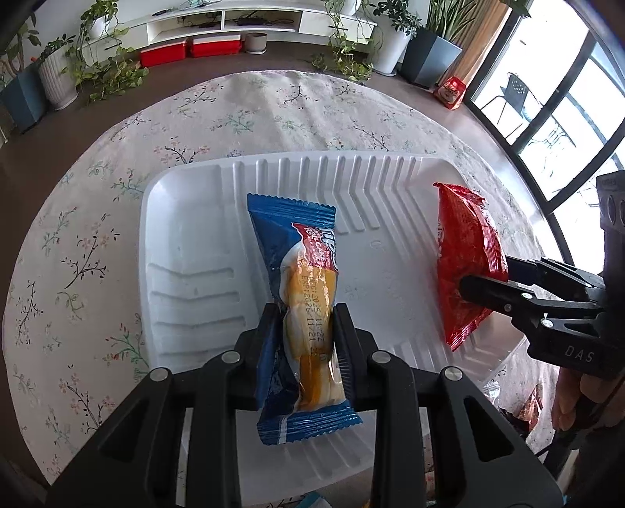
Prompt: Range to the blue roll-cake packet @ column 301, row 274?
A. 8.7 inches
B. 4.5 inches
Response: B.

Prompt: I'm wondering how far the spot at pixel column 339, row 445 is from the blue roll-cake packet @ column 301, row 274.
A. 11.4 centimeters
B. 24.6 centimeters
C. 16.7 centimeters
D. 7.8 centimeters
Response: A.

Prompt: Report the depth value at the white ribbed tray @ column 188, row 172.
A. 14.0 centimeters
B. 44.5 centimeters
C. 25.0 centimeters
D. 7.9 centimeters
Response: A.

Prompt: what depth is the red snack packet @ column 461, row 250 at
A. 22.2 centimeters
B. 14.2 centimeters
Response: B.

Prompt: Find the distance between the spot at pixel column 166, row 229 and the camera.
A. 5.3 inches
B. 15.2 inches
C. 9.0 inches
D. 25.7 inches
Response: A.

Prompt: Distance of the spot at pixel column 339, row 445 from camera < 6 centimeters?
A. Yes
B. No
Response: B.

